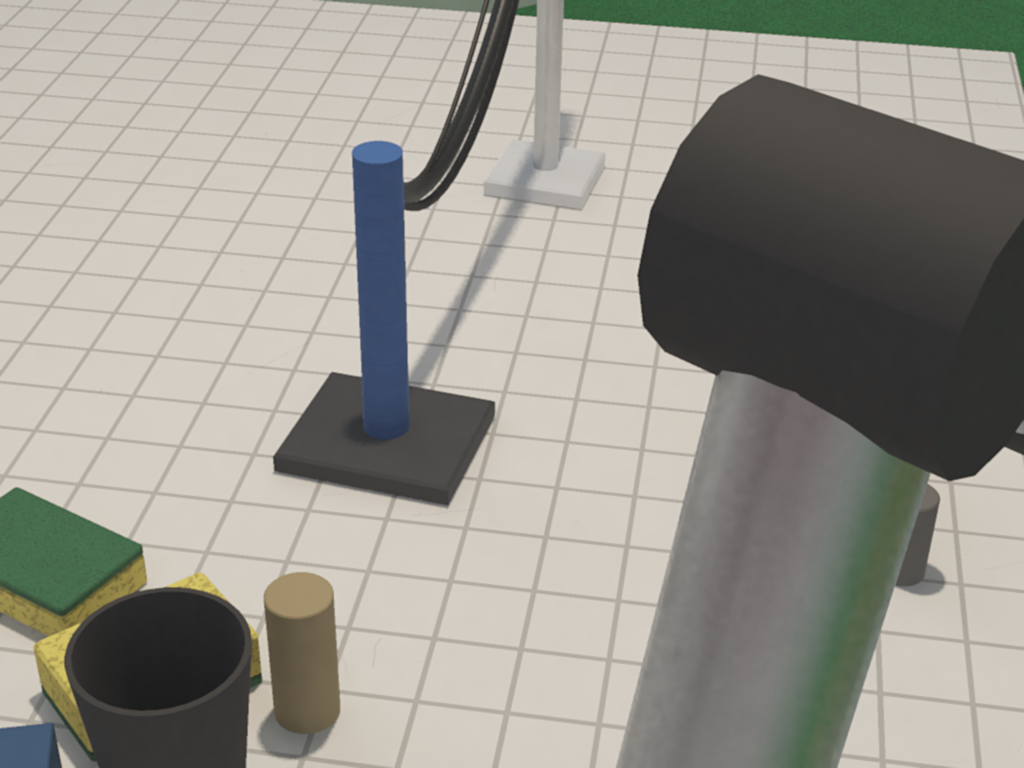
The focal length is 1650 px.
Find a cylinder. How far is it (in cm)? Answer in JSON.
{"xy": [302, 652], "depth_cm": 80.6}
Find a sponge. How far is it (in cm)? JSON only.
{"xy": [60, 563], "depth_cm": 90.3}
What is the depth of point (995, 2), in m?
4.06
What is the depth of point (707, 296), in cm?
42.6
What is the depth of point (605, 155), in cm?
138.2
